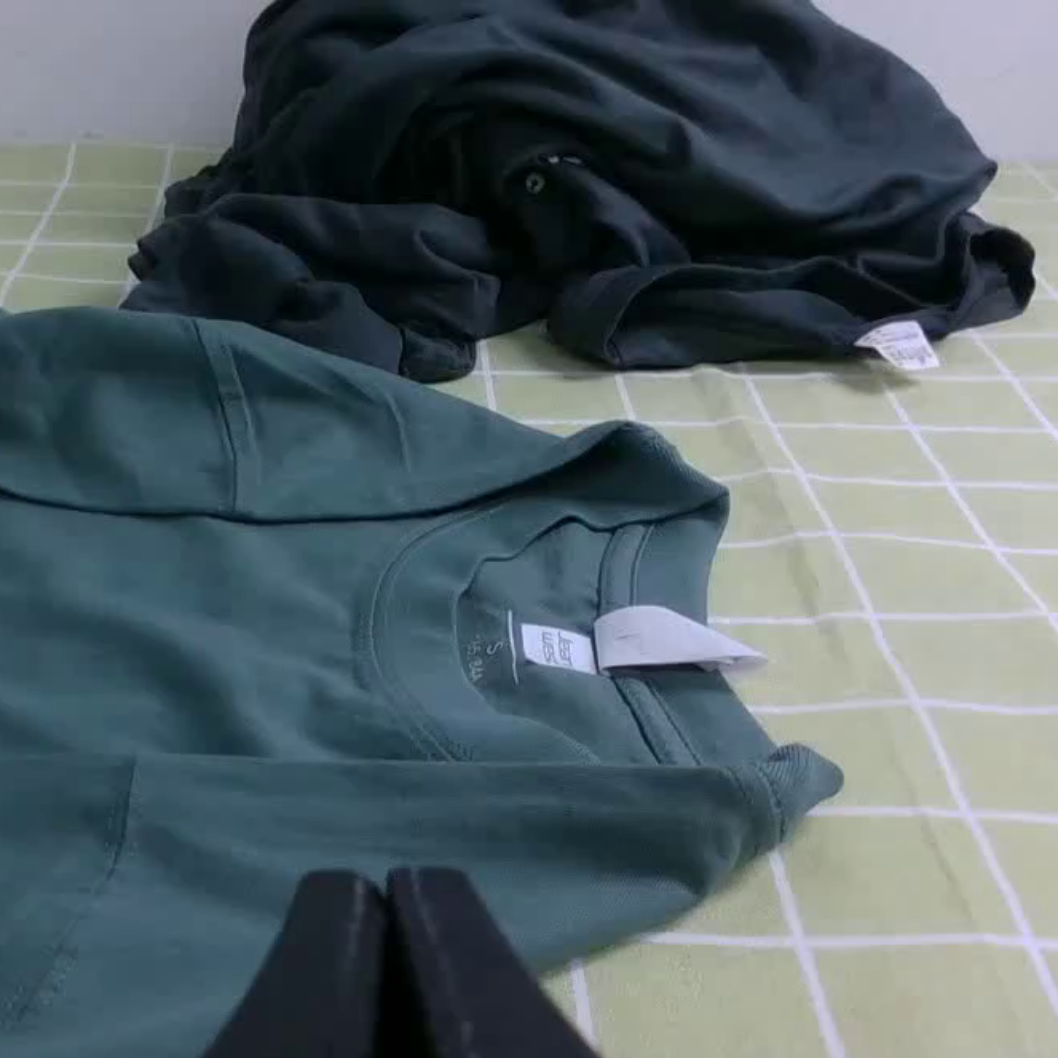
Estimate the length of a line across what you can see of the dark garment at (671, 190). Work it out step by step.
True span ≈ 33.2 cm
Edges: (169, 190), (982, 190)
Span in pixels = 982 - 169 = 813 px
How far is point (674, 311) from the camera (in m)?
0.546
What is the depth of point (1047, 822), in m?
0.348
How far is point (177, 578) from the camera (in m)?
0.426
